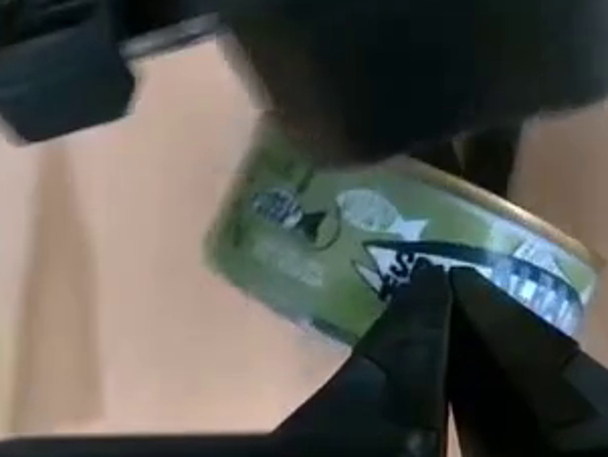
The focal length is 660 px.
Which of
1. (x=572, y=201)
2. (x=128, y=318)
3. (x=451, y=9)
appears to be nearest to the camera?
(x=451, y=9)

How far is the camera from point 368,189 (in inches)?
4.55

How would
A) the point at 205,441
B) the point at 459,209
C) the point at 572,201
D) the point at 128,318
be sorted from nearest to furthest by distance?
the point at 205,441
the point at 459,209
the point at 572,201
the point at 128,318

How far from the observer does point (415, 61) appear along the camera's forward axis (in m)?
0.069

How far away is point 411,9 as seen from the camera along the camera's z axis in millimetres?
64

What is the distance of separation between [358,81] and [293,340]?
13.8cm

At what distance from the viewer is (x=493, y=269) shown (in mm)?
111

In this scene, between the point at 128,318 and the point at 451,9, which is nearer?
the point at 451,9

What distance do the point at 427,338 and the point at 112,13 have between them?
3.37 inches

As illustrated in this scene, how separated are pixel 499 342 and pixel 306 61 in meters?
0.039

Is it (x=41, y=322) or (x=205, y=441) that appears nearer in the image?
(x=205, y=441)

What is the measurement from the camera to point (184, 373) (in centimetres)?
20.7

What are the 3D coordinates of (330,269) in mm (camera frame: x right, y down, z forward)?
(5, 7, 119)

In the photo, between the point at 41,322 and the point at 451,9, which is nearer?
the point at 451,9

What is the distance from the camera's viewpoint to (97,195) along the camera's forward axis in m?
0.233

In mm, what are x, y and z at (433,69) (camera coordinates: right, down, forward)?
(14, -17, 70)

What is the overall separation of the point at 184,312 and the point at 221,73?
0.271ft

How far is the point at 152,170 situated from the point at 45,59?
0.104m

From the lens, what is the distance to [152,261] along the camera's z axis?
0.722ft

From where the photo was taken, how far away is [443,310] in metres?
0.087

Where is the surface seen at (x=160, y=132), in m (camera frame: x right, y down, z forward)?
(-0.049, -0.033, 0.233)

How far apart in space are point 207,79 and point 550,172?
121 mm

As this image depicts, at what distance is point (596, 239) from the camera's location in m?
0.181
